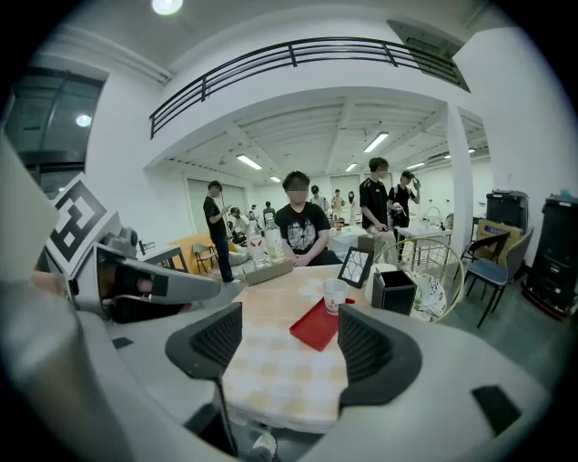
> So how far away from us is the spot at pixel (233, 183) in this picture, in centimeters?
That's 465.0 centimeters.
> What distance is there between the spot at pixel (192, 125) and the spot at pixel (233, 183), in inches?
Straight line: 128.7 inches.
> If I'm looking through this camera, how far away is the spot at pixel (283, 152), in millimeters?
Around 3373 millimeters.
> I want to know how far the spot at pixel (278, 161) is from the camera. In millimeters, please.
3929 millimeters.
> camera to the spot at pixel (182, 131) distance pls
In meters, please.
The spot at pixel (182, 131) sits about 1.488 meters away.
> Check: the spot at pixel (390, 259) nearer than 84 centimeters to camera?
No.
